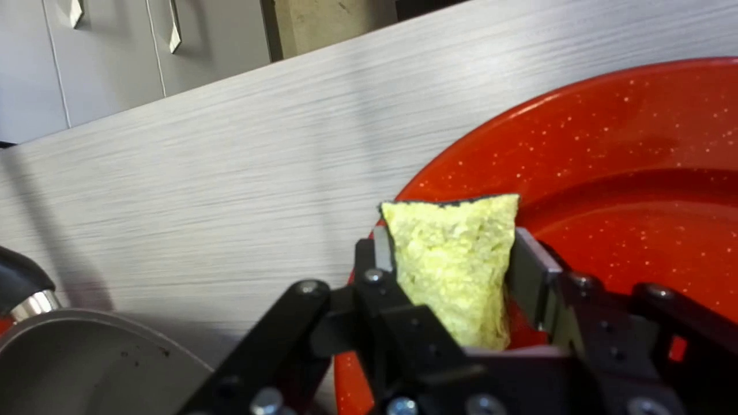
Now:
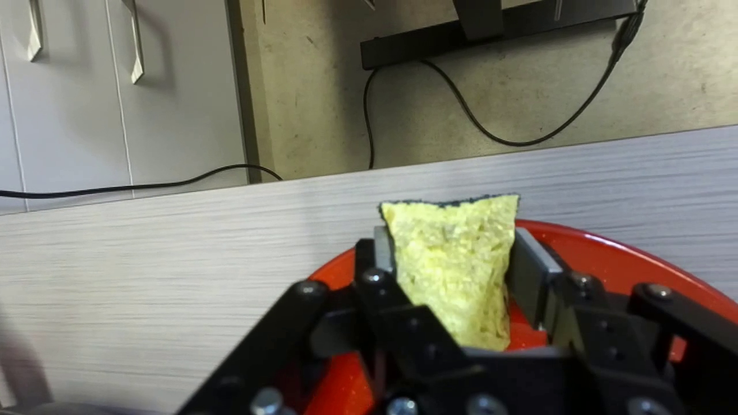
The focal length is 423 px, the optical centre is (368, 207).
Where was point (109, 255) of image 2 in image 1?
[164, 158]
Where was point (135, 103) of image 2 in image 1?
[174, 69]
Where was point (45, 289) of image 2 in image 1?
[100, 205]
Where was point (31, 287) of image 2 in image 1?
[87, 205]
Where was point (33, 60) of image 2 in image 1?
[76, 27]
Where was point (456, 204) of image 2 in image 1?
moved
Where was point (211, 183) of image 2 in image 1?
hidden
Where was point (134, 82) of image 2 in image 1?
[172, 51]
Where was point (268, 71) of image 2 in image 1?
[302, 42]
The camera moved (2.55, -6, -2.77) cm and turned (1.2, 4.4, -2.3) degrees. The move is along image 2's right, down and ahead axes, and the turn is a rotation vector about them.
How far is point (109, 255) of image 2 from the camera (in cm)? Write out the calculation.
Same point in image 1: (164, 158)
Lens distortion: small
Without the rotation = (164, 158) rotated by (-1.2, -4.4, 2.3) degrees = (125, 156)
Disparity in y = 156 - 255 = -99 px
Pixels from centre = 156 - 207 = -51 px
Depth = (focal length * move down - pixels from centre * move ahead) / disparity = (423 * (-6) - (-51) * (-2.77)) / (-99) = (-2538 - 141.27) / (-99) = -2679.27 / (-99) = 27.1 cm
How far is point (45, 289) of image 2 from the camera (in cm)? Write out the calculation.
Same point in image 1: (100, 205)
Lens distortion: small
Without the rotation = (100, 205) rotated by (-1.2, -4.4, 2.3) degrees = (52, 202)
Disparity in y = 202 - 289 = -87 px
Pixels from centre = 202 - 207 = -5 px
Depth = (focal length * move down - pixels from centre * move ahead) / disparity = (423 * (-6) - (-5) * (-2.77)) / (-87) = (-2538 - 13.85) / (-87) = -2551.85 / (-87) = 29.3 cm
